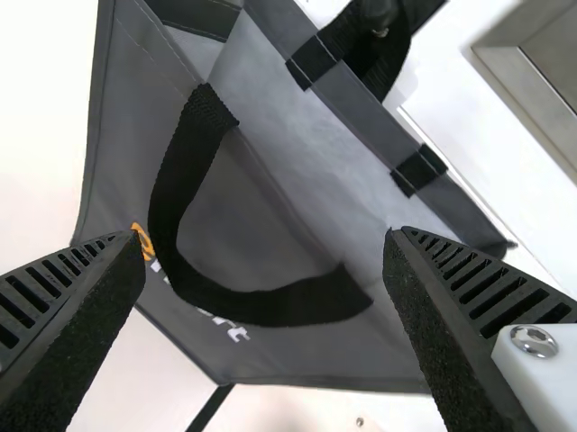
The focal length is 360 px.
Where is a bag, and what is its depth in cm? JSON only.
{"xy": [307, 184], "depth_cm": 33.4}
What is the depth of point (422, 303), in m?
0.086
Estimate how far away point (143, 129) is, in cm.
23.5
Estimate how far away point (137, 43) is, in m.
0.198
